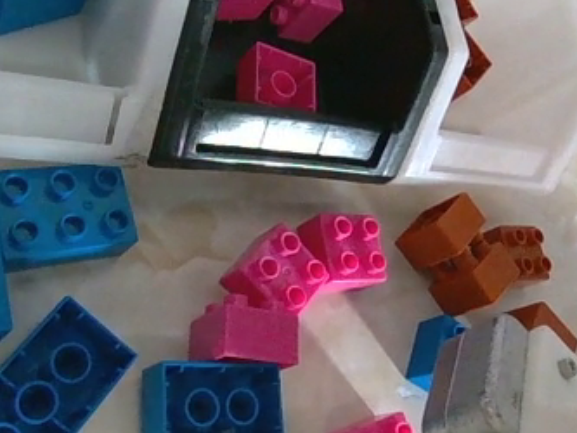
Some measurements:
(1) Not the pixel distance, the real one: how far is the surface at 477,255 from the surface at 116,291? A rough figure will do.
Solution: Approximately 18 cm.
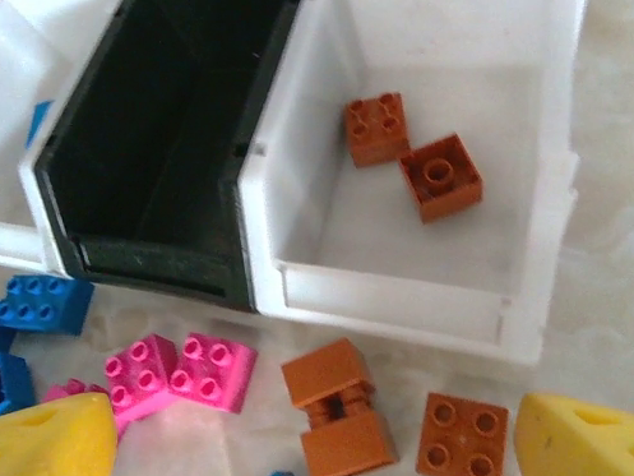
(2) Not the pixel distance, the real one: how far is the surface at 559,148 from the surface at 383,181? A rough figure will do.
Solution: Approximately 11 cm.
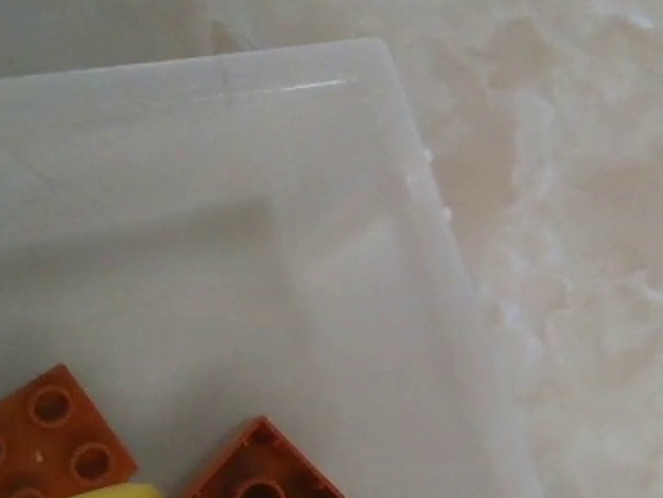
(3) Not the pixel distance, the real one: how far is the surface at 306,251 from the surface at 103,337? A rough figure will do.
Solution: Approximately 6 cm.
